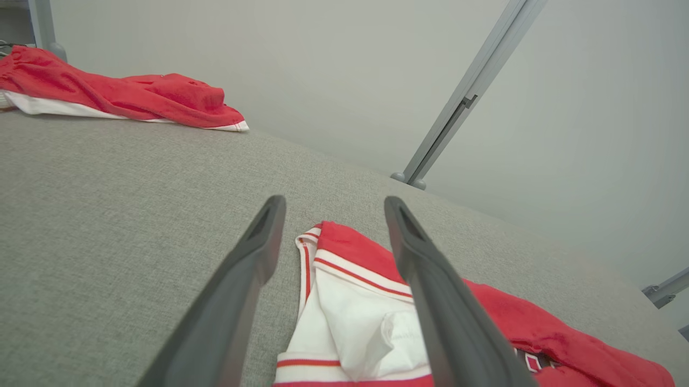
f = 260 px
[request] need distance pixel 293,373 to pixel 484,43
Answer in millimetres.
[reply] That's roughly 670 millimetres.
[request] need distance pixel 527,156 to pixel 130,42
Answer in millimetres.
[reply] That's roughly 1038 millimetres.
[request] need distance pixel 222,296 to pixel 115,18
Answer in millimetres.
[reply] That's roughly 836 millimetres.
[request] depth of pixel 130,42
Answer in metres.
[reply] Roughly 0.609 metres.
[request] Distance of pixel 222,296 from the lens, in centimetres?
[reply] Estimated at 6.2 centimetres.
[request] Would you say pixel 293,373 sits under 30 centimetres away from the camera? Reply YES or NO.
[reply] YES
